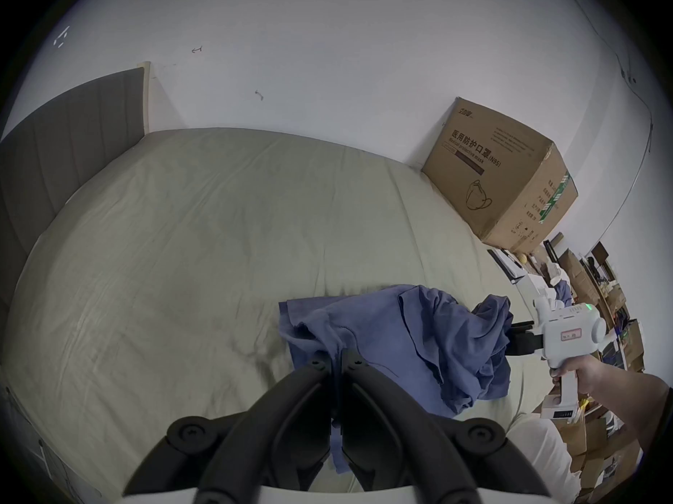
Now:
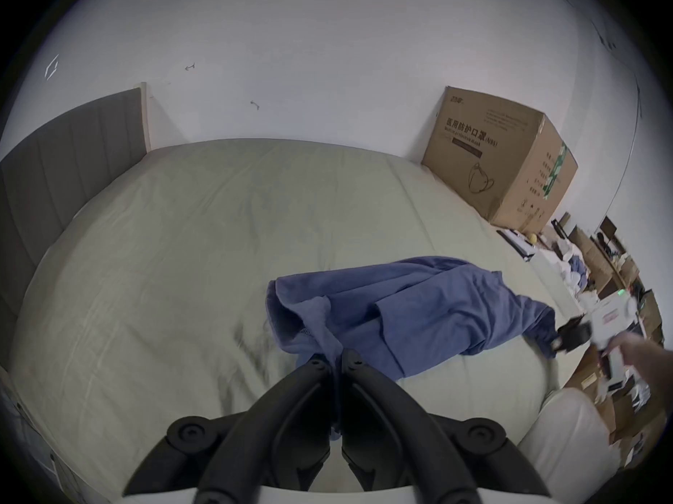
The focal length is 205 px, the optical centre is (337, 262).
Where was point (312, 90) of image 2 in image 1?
[320, 86]
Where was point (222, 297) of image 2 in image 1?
[214, 308]
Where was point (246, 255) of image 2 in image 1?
[238, 265]
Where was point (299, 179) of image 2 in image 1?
[297, 182]
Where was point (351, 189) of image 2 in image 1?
[348, 196]
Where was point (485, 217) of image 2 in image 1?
[478, 234]
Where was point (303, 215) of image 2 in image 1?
[298, 223]
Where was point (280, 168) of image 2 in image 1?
[278, 167]
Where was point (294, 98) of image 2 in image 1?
[300, 93]
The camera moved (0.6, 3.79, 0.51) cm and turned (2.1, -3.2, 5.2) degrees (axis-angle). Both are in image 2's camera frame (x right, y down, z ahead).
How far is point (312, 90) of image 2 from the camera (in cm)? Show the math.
In image 1: (320, 86)
Lens distortion: too large to triangulate
Depth by eye: about 70.1 cm
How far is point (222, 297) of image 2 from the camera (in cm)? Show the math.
In image 1: (214, 308)
Lens distortion: too large to triangulate
Depth by eye: about 23.7 cm
